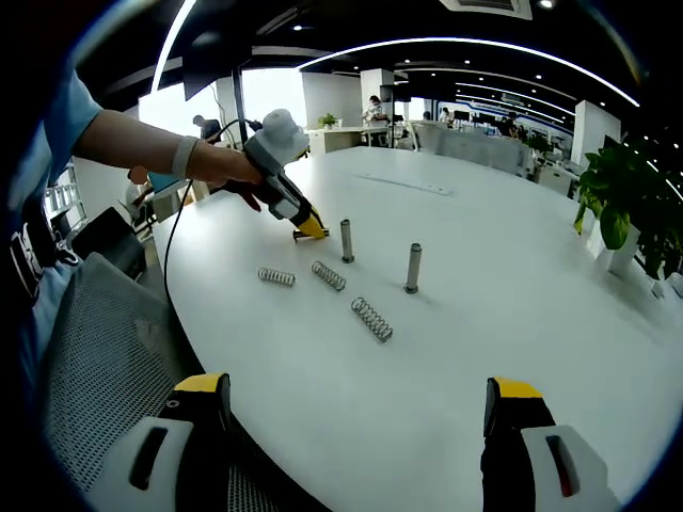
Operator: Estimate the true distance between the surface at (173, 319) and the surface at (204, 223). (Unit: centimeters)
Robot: Roughly 30.5 centimeters.
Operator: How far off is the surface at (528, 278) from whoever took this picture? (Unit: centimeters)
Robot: I'd estimate 24.8 centimeters.
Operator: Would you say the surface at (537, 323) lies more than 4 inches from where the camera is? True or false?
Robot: True.
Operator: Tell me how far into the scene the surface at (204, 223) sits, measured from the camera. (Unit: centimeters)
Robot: It's 46.3 centimeters away.
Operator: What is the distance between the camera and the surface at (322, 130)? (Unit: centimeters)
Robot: Looks like 311.7 centimeters.
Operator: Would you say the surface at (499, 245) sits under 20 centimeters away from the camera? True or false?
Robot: False.
